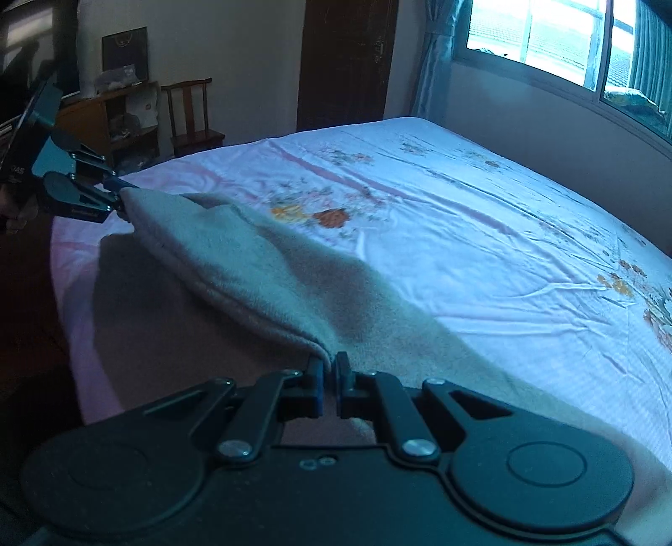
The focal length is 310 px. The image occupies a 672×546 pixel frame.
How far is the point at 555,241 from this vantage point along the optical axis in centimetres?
51.7

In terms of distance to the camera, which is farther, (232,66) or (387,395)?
(232,66)

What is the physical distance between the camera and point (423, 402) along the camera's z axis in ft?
0.28

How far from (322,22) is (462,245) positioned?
2314 mm

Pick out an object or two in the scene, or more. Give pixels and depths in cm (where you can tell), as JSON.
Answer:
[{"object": "blue curtain", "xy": [437, 66], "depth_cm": 130.9}, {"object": "dark wooden door", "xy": [345, 58], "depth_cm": 180.7}, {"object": "wooden chair", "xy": [193, 113], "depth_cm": 177.1}, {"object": "wide bed", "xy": [482, 234], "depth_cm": 49.2}, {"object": "grey-beige fleece pants", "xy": [269, 269]}]

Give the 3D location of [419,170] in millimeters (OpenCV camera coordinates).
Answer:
(225, -284, 725)

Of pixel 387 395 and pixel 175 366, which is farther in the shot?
pixel 175 366

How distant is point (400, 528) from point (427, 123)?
58.11 inches

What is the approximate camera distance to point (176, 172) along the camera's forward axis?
0.59m

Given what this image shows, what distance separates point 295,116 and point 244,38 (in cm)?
86.1

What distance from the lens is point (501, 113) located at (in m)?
1.31

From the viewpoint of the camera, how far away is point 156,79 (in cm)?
146.2

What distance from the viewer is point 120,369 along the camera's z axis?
0.788 feet

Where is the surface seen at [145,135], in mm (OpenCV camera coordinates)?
(-1114, -908, 1508)

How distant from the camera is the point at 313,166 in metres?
0.66

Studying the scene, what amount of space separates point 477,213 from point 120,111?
188.6 centimetres

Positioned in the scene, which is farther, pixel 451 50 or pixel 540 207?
pixel 451 50

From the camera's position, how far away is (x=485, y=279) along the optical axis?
0.40 metres
